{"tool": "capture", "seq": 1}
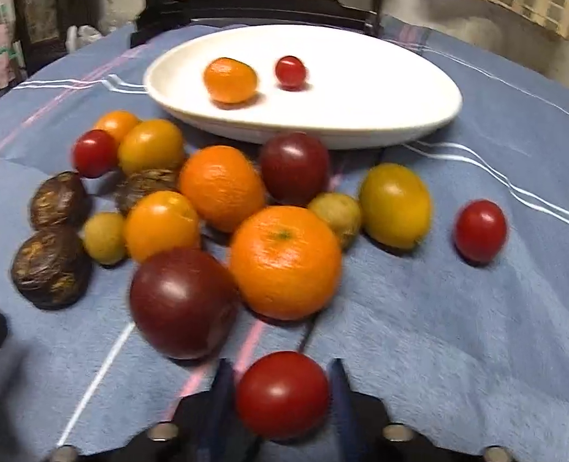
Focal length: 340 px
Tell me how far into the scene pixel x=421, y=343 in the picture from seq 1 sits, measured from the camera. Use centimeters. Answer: Maybe 12.9 cm.
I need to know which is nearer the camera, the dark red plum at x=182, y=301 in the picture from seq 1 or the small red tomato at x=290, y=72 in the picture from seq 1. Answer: It's the dark red plum.
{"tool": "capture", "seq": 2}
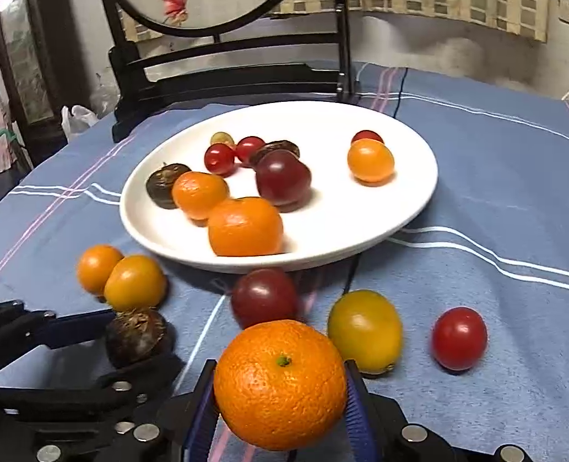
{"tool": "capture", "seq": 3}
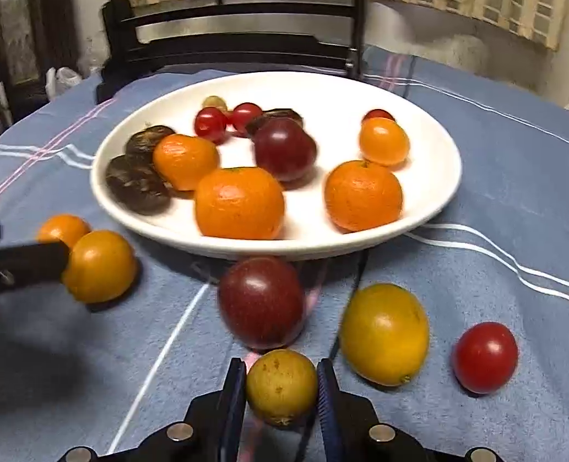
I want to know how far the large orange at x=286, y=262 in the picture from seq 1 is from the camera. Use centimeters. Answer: The depth is 11.9 cm.
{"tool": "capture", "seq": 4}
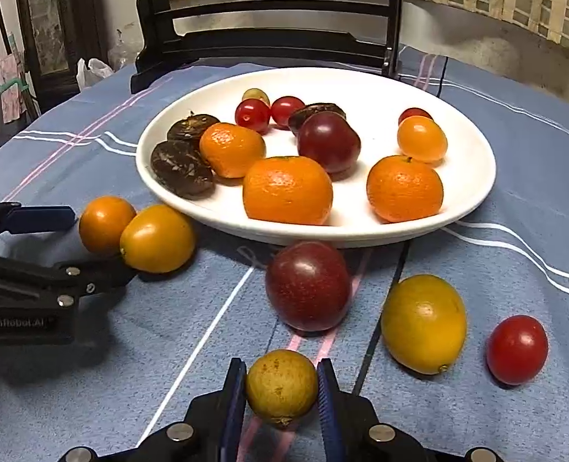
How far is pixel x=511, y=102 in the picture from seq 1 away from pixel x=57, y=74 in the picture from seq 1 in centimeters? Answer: It comes to 60.3 cm.
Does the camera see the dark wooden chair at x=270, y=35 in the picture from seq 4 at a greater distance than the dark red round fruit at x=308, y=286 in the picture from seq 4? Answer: Yes.
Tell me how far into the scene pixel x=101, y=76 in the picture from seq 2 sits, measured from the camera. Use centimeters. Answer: I'd say 137.4 cm.
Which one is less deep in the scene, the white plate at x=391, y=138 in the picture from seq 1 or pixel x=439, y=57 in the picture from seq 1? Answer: It's the white plate at x=391, y=138 in the picture from seq 1.
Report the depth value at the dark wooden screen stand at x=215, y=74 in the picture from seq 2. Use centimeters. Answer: Roughly 44.9 cm from the viewpoint.
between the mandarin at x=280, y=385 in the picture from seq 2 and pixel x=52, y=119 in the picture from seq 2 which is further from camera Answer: Pixel x=52, y=119 in the picture from seq 2 is further away.
